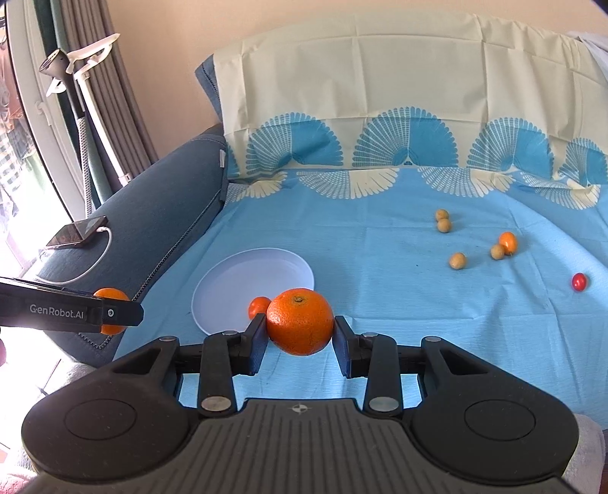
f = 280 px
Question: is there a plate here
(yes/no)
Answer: yes

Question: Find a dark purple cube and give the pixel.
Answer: not in the image

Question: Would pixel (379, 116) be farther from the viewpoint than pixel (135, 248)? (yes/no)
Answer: yes

